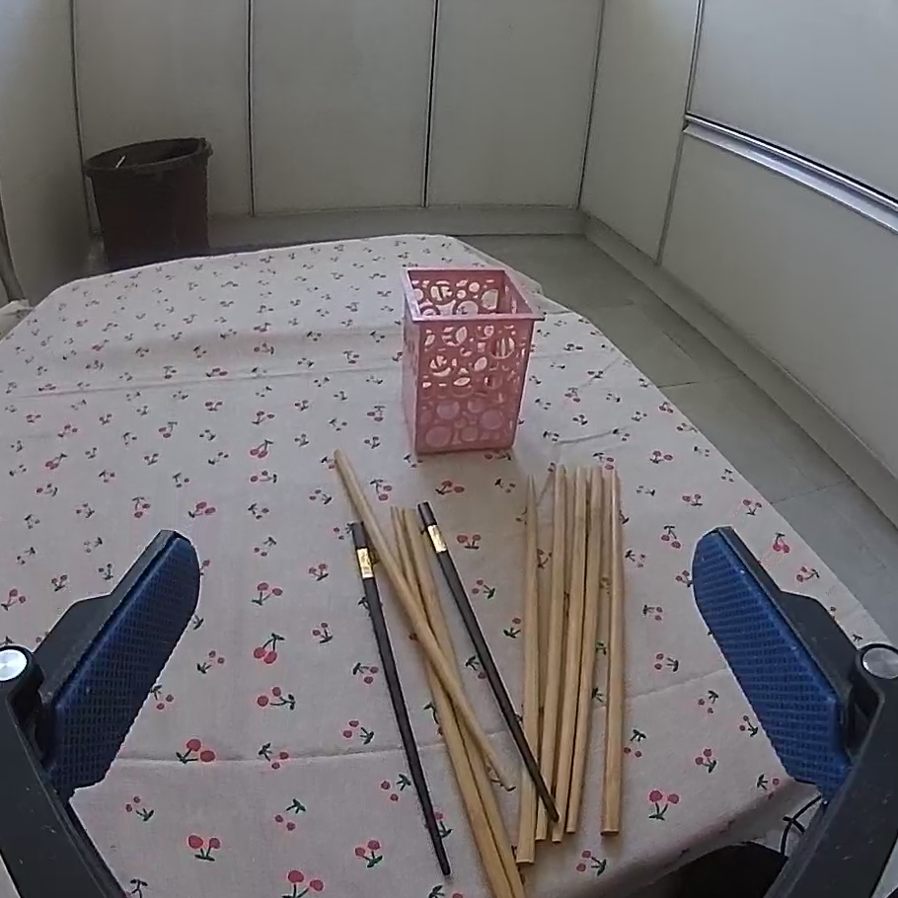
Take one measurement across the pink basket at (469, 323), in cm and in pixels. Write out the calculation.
Physical size ≈ 12.2 cm
Edge pixels: (472, 267), (472, 449)
Size in pixels = 449 - 267 = 182 px
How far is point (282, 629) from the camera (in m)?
0.276
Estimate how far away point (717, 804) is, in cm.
19.8
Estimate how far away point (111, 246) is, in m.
1.027
